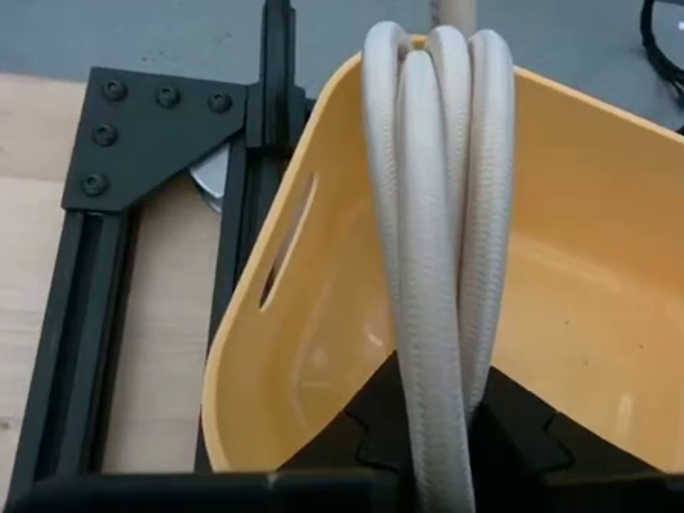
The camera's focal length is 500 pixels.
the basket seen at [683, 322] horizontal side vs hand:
Right
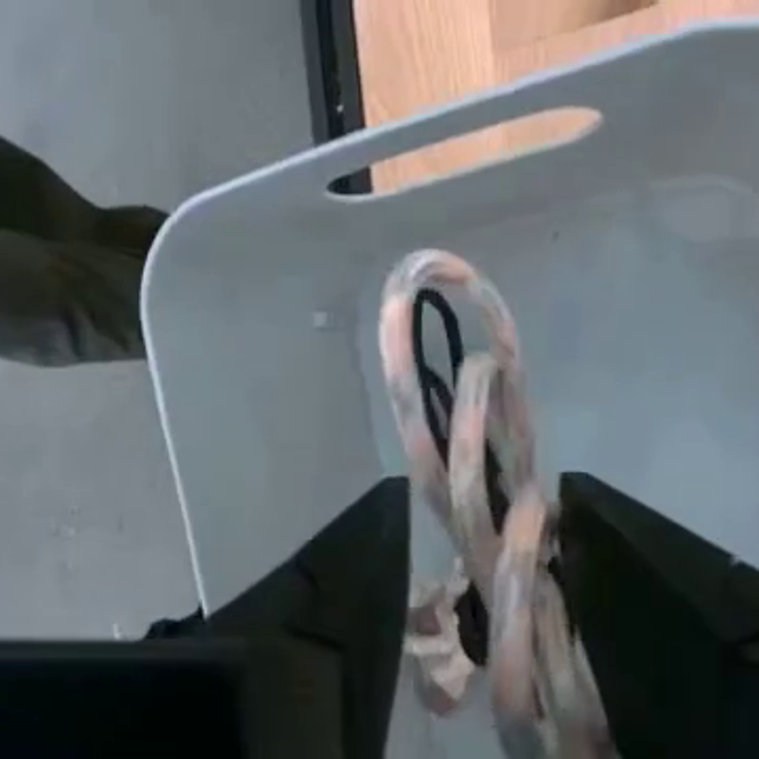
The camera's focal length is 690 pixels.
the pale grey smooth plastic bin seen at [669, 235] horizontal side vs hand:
Right
